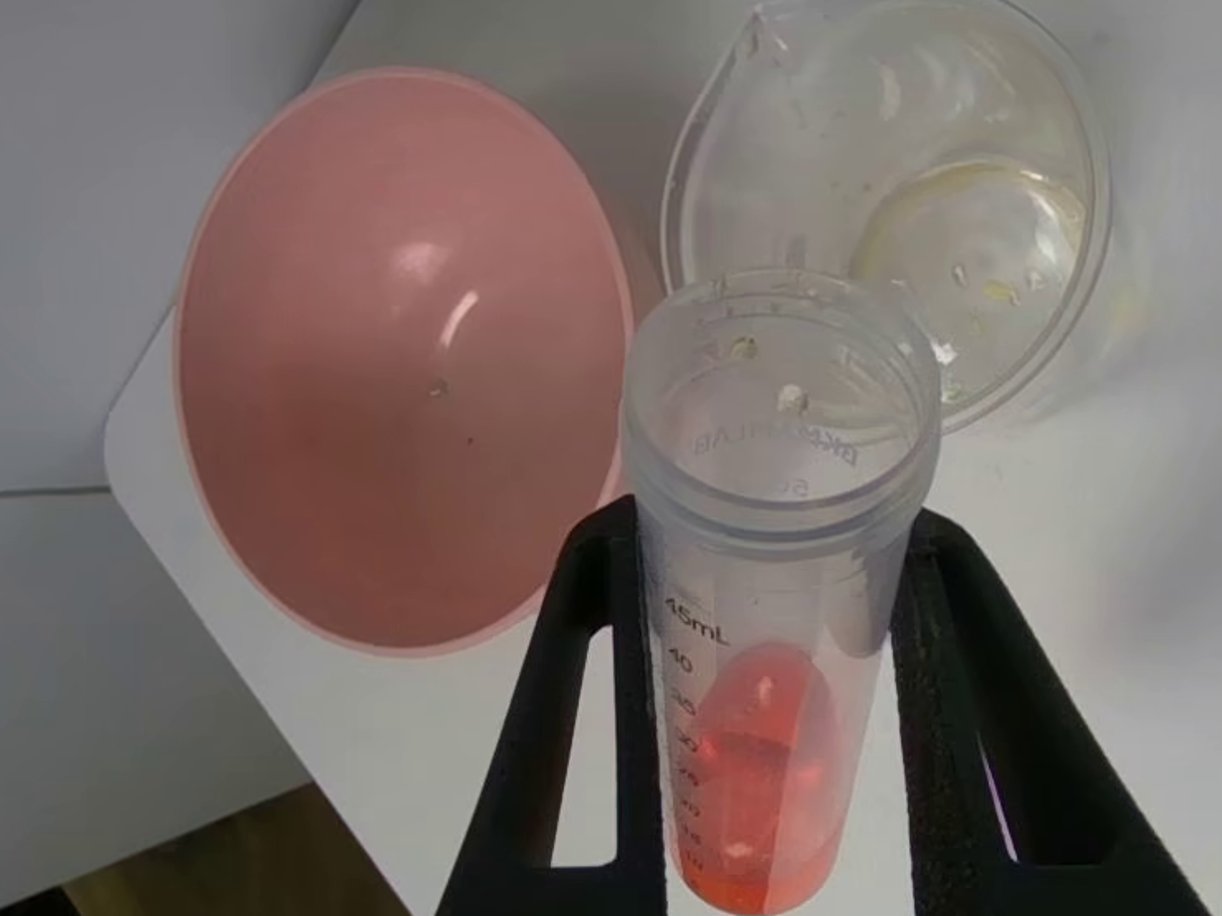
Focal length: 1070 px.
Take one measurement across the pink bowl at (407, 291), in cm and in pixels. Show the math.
Real size ≈ 14.8 cm
Edge pixels: (372, 648), (432, 71)
Size in the image = √((432 - 372)² + (648 - 71)²) = 580 px
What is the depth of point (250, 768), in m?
0.859
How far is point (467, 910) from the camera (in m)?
0.077
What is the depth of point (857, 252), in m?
0.294
